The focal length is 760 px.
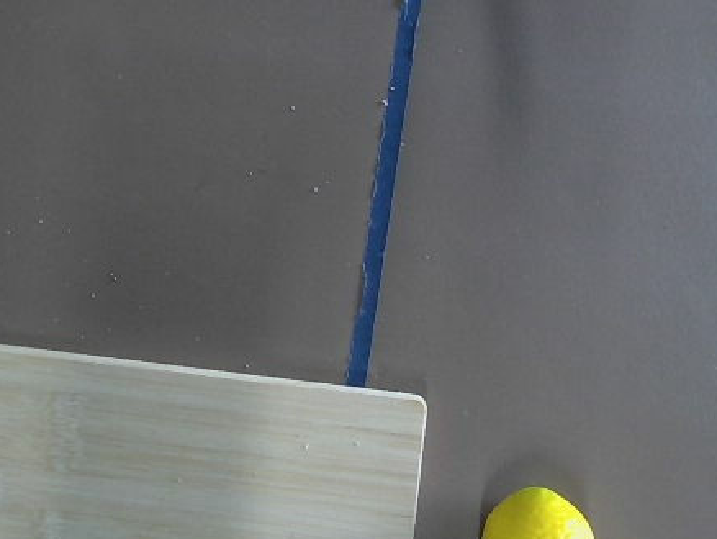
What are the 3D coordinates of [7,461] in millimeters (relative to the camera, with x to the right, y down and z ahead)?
(-172, 94, 376)

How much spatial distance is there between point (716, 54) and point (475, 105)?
12.6 cm

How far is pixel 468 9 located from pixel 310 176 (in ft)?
0.39

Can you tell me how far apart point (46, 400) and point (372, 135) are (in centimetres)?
20.9

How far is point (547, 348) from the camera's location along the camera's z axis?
384 mm

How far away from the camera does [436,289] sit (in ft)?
1.26

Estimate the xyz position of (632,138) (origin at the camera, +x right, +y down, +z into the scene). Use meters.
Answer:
(0.140, -0.067, 0.384)

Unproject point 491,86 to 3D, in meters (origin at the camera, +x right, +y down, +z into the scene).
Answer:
(0.069, -0.094, 0.386)

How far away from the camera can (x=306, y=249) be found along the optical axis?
38.7cm

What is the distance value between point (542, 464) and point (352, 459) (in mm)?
96

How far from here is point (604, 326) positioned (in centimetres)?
38.3

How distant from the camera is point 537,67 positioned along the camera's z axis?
0.39 m

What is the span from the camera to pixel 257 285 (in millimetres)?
388

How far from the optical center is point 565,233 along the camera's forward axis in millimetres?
384

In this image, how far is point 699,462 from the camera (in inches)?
15.03

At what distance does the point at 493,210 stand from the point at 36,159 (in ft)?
0.78

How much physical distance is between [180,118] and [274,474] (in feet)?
0.61

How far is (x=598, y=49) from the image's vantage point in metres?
0.39
